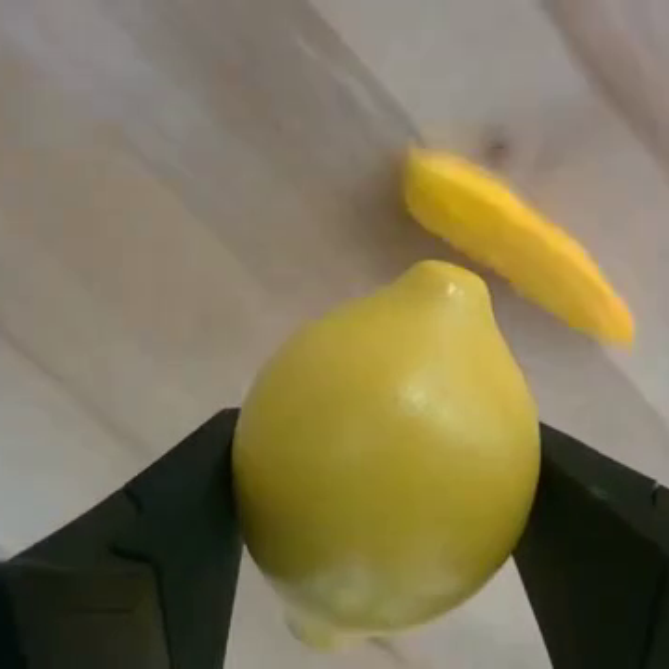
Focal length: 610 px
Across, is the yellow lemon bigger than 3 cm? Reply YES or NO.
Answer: YES
